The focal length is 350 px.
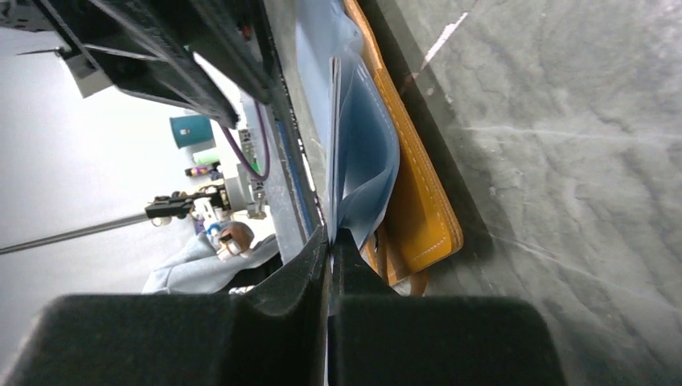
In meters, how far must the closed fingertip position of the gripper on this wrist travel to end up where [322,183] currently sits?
0.122

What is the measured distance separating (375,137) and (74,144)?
314.3 cm

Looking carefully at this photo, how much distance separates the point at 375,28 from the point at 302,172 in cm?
20.7

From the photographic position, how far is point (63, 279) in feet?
8.139

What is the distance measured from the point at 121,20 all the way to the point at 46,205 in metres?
3.117

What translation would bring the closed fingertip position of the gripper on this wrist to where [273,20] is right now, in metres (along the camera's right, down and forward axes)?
(-0.056, -0.162, 0.142)

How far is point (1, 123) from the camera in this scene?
2.410 m

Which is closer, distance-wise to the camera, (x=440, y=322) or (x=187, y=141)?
(x=440, y=322)

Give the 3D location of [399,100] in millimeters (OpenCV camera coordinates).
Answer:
(17, -30, 116)

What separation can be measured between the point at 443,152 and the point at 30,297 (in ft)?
10.896

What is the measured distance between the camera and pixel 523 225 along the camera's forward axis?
0.273 feet

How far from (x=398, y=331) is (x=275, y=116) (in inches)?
14.15

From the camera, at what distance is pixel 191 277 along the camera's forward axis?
3.666 ft

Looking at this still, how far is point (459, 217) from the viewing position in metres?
0.108

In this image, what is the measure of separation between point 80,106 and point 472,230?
3.218m

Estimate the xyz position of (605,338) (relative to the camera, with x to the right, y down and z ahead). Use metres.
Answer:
(0.052, 0.029, 0.069)

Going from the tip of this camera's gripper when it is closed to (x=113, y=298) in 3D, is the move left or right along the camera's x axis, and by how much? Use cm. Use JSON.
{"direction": "left", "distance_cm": 1.7}

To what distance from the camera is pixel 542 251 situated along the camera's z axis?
0.262 ft

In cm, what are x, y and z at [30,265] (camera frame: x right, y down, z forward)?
(-223.3, 52.4, 243.0)

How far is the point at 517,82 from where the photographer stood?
7.5 centimetres

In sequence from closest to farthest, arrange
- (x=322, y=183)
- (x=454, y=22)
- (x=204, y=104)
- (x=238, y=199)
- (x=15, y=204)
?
(x=454, y=22) → (x=204, y=104) → (x=322, y=183) → (x=238, y=199) → (x=15, y=204)

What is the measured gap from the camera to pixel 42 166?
246.3cm

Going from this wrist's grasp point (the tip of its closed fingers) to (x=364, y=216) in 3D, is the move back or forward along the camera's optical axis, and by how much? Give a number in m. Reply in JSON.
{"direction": "back", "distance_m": 0.023}

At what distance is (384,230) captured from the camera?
0.453 ft

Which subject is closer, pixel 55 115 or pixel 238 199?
pixel 238 199

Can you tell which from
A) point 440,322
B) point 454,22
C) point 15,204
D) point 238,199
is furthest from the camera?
point 15,204

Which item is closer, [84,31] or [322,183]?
[84,31]
